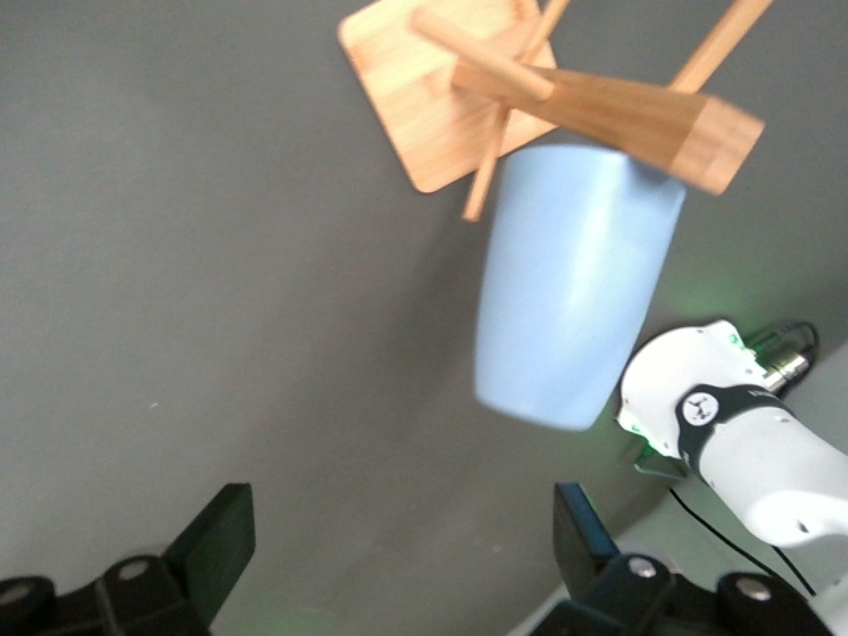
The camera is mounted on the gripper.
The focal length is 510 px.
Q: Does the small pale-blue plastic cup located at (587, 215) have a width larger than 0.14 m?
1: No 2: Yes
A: 1: No
